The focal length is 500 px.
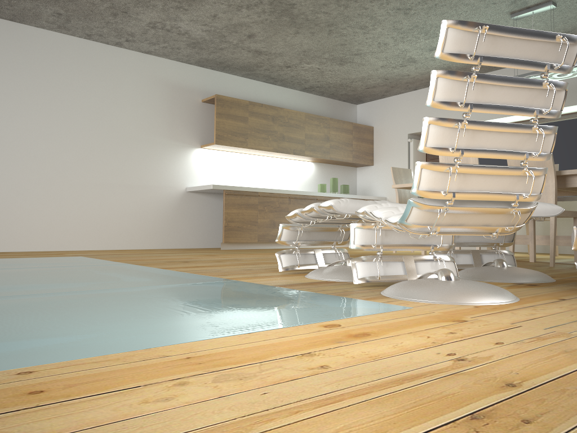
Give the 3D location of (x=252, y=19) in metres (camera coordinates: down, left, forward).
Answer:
(-1.90, 0.37, 5.21)

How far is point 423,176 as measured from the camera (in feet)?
5.91

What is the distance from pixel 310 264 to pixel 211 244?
3.92 meters

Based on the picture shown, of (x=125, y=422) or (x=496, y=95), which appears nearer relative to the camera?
(x=125, y=422)

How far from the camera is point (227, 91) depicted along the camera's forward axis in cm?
704

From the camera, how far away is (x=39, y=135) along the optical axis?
5459 mm

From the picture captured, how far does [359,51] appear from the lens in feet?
20.1

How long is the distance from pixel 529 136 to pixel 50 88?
5224 millimetres

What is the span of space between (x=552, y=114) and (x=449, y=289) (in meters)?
0.75

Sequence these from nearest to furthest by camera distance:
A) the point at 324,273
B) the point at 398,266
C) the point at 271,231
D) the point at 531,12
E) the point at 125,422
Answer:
the point at 125,422
the point at 398,266
the point at 324,273
the point at 531,12
the point at 271,231

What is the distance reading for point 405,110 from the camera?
7.94 metres

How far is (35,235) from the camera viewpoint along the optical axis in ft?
17.7

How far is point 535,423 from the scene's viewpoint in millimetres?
704

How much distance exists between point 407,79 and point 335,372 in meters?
6.83

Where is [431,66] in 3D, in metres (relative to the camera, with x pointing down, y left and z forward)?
(-1.80, -1.91, 6.65)

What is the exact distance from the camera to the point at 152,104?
632 centimetres

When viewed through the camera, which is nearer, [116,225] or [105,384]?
[105,384]

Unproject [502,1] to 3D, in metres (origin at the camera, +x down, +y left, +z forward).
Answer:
(-1.90, -2.03, 4.75)

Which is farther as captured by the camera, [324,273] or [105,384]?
[324,273]

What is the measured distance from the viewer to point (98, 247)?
5.83m

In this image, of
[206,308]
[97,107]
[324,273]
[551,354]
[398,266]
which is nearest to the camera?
[551,354]

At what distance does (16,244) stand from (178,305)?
432 cm

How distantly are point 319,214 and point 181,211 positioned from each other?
409 centimetres
